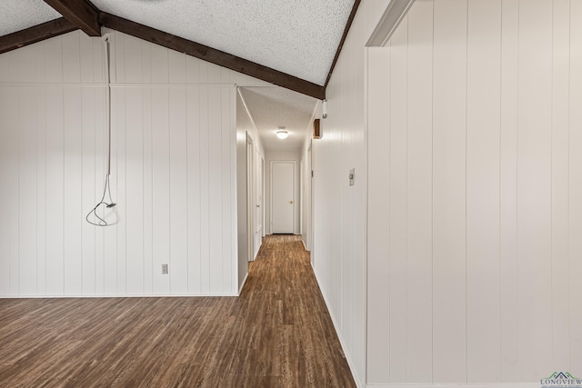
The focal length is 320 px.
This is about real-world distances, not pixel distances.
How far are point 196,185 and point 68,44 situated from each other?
79.6 inches

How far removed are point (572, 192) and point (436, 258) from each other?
0.82 metres

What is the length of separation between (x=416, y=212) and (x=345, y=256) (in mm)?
731

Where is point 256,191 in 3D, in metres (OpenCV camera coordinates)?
(-0.63, -0.05, 5.82)

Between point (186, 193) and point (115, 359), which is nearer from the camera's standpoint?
point (115, 359)

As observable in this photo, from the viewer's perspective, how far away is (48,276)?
3402 millimetres

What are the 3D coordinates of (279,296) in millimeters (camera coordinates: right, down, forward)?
(-122, 1100, 3395)

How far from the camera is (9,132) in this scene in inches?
134

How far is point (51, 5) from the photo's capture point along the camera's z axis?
2.70 meters

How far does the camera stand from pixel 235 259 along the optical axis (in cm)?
345

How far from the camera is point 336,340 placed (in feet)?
7.88

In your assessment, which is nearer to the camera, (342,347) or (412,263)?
(412,263)

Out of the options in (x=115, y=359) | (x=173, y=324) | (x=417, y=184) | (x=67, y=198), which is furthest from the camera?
(x=67, y=198)

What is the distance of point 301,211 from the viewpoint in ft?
25.4

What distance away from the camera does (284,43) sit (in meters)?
2.71

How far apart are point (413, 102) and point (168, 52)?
9.24ft

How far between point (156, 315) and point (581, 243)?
3.16 m

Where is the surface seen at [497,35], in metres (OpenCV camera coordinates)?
(1.10, -0.84, 1.69)

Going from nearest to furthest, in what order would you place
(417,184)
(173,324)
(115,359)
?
(417,184) < (115,359) < (173,324)

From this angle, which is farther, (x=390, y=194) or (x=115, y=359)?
(x=115, y=359)

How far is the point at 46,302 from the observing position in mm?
3273

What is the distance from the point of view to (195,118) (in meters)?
3.43

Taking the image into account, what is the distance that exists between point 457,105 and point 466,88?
105mm
